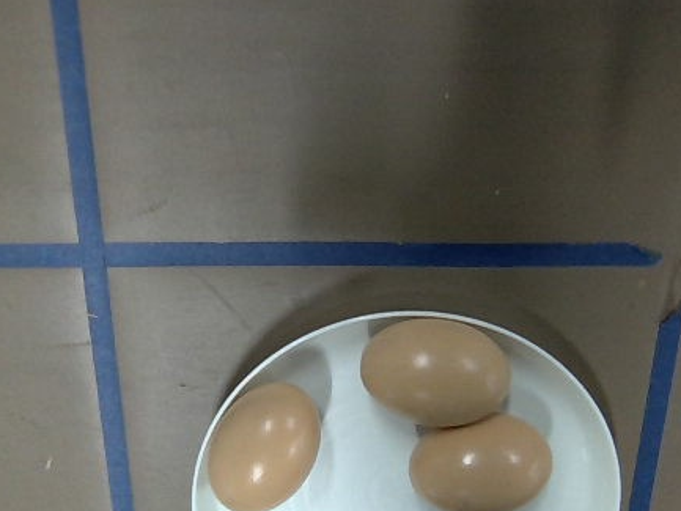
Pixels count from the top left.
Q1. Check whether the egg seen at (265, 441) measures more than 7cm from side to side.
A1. no

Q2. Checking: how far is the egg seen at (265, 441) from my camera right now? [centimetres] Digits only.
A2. 28.5

